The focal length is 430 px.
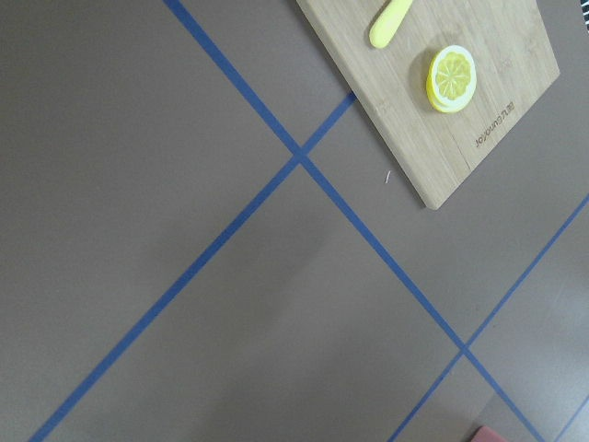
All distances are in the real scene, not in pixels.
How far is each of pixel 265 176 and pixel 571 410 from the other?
0.791 metres

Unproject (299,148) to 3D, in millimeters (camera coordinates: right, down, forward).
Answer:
(4, -73, 416)

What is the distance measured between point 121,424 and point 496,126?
51.5cm

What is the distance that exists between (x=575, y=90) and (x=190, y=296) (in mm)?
559

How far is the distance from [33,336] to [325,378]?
1.019 ft

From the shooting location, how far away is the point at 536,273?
639 mm

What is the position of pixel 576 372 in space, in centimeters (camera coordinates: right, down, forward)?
(51.4, 27.2, 77.7)

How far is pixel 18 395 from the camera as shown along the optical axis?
362 mm

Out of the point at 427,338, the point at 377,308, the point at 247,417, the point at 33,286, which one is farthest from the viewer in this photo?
the point at 427,338

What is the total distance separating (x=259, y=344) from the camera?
456mm

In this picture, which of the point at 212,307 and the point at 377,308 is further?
the point at 377,308

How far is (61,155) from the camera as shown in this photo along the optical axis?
330 millimetres

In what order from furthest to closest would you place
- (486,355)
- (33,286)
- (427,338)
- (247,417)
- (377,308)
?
(486,355), (427,338), (377,308), (247,417), (33,286)

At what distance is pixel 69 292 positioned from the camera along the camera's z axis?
0.359 metres

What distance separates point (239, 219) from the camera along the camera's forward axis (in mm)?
408

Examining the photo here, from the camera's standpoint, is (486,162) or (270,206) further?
(486,162)

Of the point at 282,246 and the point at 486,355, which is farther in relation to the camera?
the point at 486,355

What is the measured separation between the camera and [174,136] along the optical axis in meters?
0.362

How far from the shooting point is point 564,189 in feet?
2.020

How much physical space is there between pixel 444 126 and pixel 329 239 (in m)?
0.177

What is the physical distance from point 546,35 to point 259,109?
1.201 ft

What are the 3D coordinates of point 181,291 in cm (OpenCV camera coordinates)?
(-10.6, 6.4, 40.2)

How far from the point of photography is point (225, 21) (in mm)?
355
